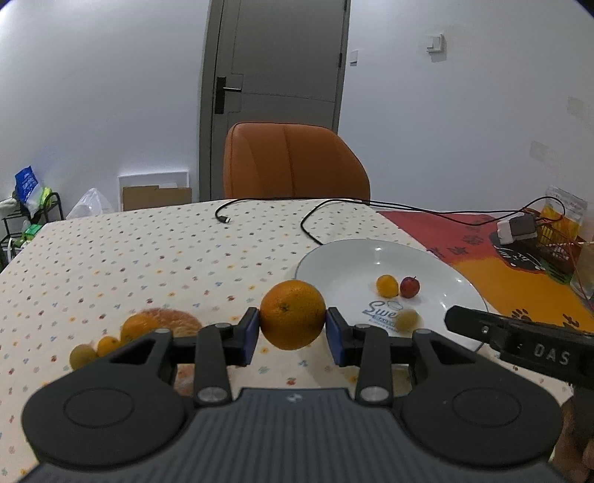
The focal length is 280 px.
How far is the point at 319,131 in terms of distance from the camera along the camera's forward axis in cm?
78.4

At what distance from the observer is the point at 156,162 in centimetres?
148.6

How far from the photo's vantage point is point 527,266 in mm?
430

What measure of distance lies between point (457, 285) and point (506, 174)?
691 millimetres

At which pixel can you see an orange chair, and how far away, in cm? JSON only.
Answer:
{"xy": [293, 164], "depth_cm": 75.0}

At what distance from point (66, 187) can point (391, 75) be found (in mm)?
2041

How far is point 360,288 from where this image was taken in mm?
310

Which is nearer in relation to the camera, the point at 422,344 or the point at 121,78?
the point at 422,344

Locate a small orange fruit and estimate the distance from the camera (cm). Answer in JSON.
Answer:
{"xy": [108, 344], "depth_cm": 17.6}

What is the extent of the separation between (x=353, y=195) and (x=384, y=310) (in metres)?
0.584

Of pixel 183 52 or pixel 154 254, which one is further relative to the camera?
pixel 183 52

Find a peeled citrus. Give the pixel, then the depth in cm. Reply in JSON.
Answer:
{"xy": [175, 321], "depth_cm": 21.8}

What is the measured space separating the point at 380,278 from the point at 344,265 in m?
0.046

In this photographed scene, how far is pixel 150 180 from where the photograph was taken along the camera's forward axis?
1.497 meters

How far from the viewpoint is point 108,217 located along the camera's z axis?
43.8 centimetres

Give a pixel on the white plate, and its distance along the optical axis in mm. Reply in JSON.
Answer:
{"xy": [345, 256], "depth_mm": 331}

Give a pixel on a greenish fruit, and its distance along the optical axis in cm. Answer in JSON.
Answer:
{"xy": [82, 355], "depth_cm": 16.1}

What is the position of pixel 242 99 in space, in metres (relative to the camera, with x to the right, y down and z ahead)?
(-0.314, -0.899, 1.471)

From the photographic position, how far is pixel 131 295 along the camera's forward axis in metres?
0.265

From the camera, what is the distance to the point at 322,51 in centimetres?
145.0

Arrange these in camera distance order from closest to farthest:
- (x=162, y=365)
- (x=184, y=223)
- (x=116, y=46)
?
1. (x=162, y=365)
2. (x=184, y=223)
3. (x=116, y=46)

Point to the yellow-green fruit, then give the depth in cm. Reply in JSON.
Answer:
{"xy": [407, 320], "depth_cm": 23.8}

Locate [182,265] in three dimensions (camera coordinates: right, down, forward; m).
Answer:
(-0.140, 0.022, 0.328)
